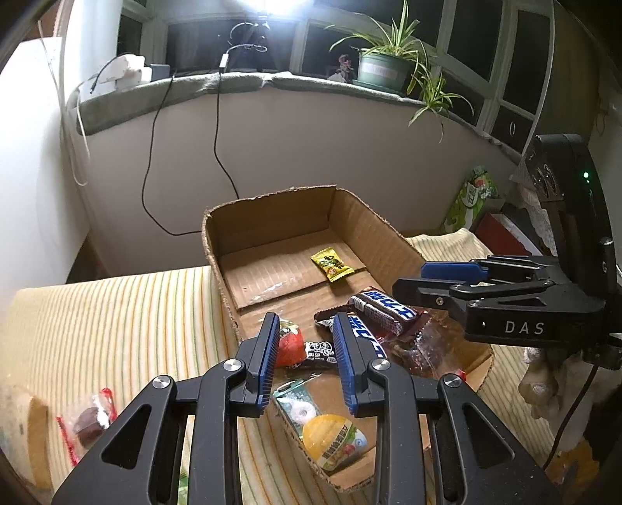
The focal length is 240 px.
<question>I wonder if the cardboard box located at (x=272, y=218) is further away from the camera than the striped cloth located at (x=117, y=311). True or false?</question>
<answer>true</answer>
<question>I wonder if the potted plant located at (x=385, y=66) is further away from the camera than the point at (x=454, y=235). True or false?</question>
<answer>true</answer>
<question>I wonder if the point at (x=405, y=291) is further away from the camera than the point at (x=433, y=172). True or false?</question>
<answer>false</answer>
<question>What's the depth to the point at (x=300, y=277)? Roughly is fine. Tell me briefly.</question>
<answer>Depth: 25 cm.</answer>
